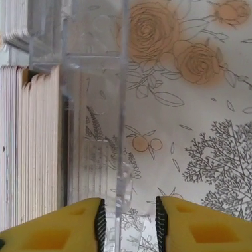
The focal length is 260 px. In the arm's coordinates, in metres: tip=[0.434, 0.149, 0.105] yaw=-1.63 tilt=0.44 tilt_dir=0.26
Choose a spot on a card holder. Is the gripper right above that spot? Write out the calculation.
Card holder: at (93, 5)
Spot straight below the gripper: (147, 158)
Error right in the picture: about -0.036 m
Error up in the picture: about 0.108 m
Picture right, in the arm's axes = (cos(yaw), sin(yaw)) = (cos(-1.63), sin(-1.63)) = (-0.059, -0.998)
Picture up, in the arm's axes = (-sin(yaw), cos(yaw)) = (0.998, -0.059)
Move = error right * picture right + error up * picture up = -0.036 * (-0.059, -0.998) + 0.108 * (0.998, -0.059) = (0.110, 0.030) m
Target = tip + move = (0.434, 0.149) + (0.110, 0.030) = (0.544, 0.179) m
Length of the move = sqrt(0.110^2 + 0.030^2) = 0.114 m
Lined up (within 0.02 m)? 0.114 >= 0.02, so no
